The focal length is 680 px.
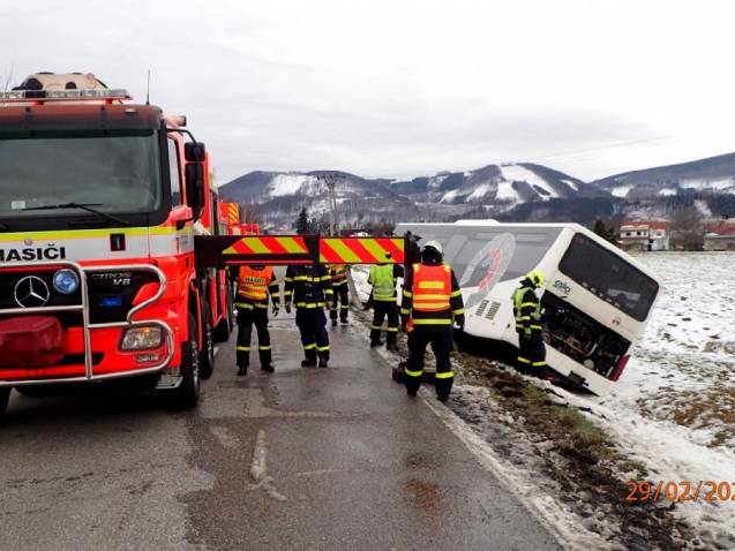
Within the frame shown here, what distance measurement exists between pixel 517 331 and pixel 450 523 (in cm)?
651

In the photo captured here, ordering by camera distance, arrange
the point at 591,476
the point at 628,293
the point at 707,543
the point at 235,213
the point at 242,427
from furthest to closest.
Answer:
1. the point at 235,213
2. the point at 628,293
3. the point at 242,427
4. the point at 591,476
5. the point at 707,543

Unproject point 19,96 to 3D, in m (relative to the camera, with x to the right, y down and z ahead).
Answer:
(-3.19, -1.64, 6.00)

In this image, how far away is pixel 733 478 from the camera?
527cm

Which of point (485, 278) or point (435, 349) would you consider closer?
point (435, 349)

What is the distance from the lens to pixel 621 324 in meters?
11.6

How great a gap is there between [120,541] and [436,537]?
1820 millimetres

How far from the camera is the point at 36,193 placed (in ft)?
18.2

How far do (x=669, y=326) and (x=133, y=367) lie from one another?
1799 cm

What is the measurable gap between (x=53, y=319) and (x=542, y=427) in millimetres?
4398

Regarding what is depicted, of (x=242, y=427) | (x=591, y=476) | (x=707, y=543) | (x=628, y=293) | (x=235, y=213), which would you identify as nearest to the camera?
(x=707, y=543)

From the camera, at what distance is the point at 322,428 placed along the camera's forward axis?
6.20m

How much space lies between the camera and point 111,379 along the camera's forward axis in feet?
18.6

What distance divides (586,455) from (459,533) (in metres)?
1.88

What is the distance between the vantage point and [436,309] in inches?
299

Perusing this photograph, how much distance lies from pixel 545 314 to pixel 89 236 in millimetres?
8289

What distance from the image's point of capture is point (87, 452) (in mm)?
5463

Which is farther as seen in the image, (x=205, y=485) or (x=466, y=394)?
(x=466, y=394)

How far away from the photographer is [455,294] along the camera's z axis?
299 inches

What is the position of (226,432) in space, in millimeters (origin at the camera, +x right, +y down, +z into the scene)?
(-1263, 1414, 6003)

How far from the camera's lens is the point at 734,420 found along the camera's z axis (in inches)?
350

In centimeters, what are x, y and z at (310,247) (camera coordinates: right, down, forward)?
(-64, -32, 757)

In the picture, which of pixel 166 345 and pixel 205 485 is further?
pixel 166 345
